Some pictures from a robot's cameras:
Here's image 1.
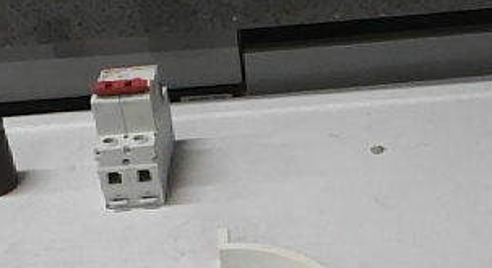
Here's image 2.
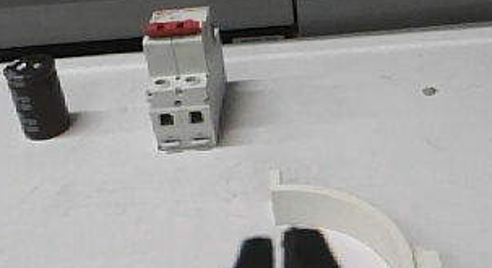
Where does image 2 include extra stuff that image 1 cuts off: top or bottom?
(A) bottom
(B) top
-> (A)
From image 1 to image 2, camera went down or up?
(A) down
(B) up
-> (A)
